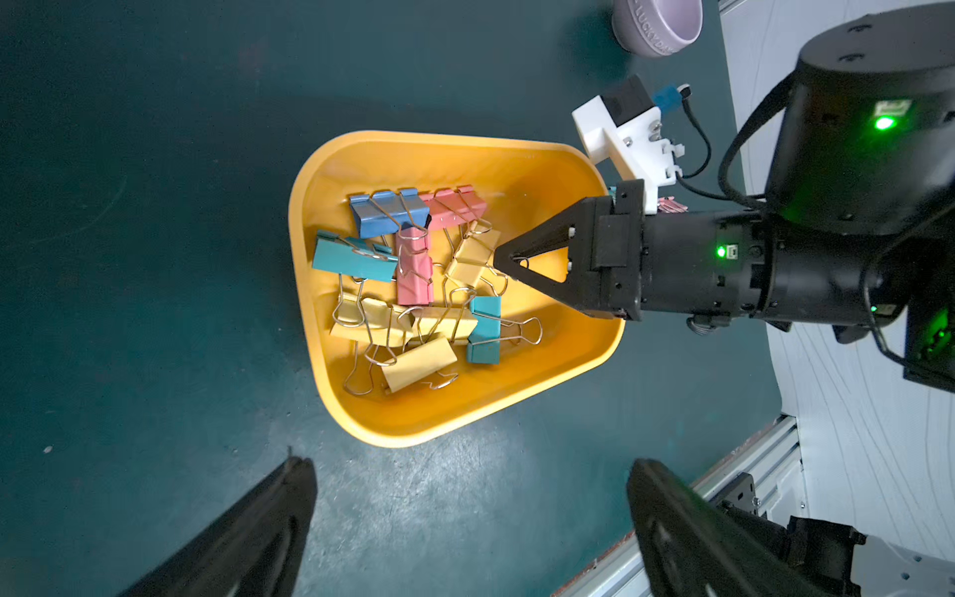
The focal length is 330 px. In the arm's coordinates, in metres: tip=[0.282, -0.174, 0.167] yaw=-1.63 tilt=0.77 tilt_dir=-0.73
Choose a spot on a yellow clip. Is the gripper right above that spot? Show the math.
Yellow clip: pixel (426, 359)
Going straight down, the gripper lands at: (359, 396)
Offset right in the picture ≈ 0.039 m
Offset up in the picture ≈ 0.021 m
Picture right, in the arm's axes = (cos(yaw), sin(yaw)) = (cos(-1.63), sin(-1.63)) = (-0.059, -0.998)
Picture up, in the arm's axes = (-sin(yaw), cos(yaw)) = (0.998, -0.059)
Move = offset right × picture right + offset up × picture up = 0.039 × (-0.059, -0.998) + 0.021 × (0.998, -0.059) = (0.019, -0.040) m
Goal = tip + move = (0.282, -0.174) + (0.019, -0.040) = (0.301, -0.214) m
Distance to move = √(0.019² + (-0.040)²) = 0.044 m
Lined up (within 0.02 m)? 0.044 ≥ 0.02, so no
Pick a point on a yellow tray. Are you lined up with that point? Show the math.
Yellow tray: pixel (528, 177)
Going straight down, the gripper lands at: (359, 396)
Offset right in the picture ≈ 0.129 m
Offset up in the picture ≈ 0.159 m
Picture right, in the arm's axes = (cos(yaw), sin(yaw)) = (cos(-1.63), sin(-1.63)) = (-0.059, -0.998)
Picture up, in the arm's axes = (-sin(yaw), cos(yaw)) = (0.998, -0.059)
Move = offset right × picture right + offset up × picture up = 0.129 × (-0.059, -0.998) + 0.159 × (0.998, -0.059) = (0.151, -0.138) m
Goal = tip + move = (0.282, -0.174) + (0.151, -0.138) = (0.433, -0.312) m
Distance to move = √(0.151² + (-0.138)²) = 0.205 m
Lined up (within 0.02 m)? 0.205 ≥ 0.02, so no
